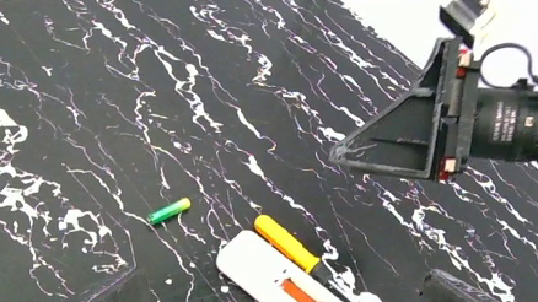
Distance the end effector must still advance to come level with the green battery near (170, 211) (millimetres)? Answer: About 209 millimetres
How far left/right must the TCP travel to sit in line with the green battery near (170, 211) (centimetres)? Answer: Left 10.8 centimetres
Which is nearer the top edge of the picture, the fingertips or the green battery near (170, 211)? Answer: The green battery near (170, 211)
